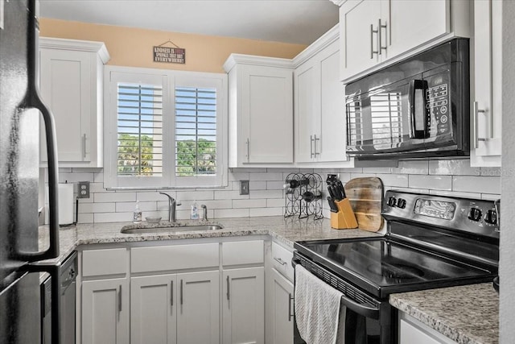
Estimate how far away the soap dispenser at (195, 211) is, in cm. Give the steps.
Opposite edges: (194, 200), (194, 219)
Real size parallel to the image plane ≈ 15.1 cm
Size in pixels = 219 - 200 = 19 px
Focal length ≈ 370 px
Distance from the camera = focal length · real size / size in pixels = 370 · 15.1 / 19 = 294.1 cm
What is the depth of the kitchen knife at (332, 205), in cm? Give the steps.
Opposite edges: (330, 196), (335, 212)
Real size parallel to the image plane ≈ 11.6 cm
Size in pixels = √((335 - 330)² + (212 - 196)²) = 17 px
Distance from the camera = focal length · real size / size in pixels = 370 · 11.6 / 17 = 252.5 cm
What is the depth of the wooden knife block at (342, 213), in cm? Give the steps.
Opposite edges: (344, 198), (344, 229)
Real size parallel to the image plane ≈ 20.8 cm
Size in pixels = 229 - 198 = 31 px
Distance from the camera = focal length · real size / size in pixels = 370 · 20.8 / 31 = 248.3 cm
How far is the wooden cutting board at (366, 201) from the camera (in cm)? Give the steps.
Opposite edges: (366, 176), (366, 231)
Real size parallel to the image plane ≈ 35.9 cm
Size in pixels = 231 - 176 = 55 px
Distance from the camera = focal length · real size / size in pixels = 370 · 35.9 / 55 = 241.5 cm
